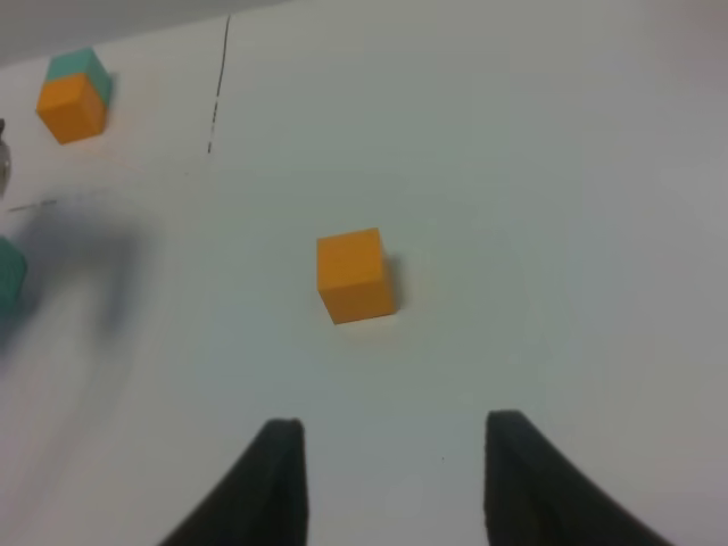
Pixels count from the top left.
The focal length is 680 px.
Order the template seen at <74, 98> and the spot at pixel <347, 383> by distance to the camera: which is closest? the spot at pixel <347, 383>
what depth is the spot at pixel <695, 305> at 388 mm
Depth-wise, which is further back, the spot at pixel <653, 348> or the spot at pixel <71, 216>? the spot at pixel <71, 216>
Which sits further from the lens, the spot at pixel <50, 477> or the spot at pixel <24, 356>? the spot at pixel <24, 356>
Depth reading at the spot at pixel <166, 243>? 518 mm
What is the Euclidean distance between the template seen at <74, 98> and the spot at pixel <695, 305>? 511 mm
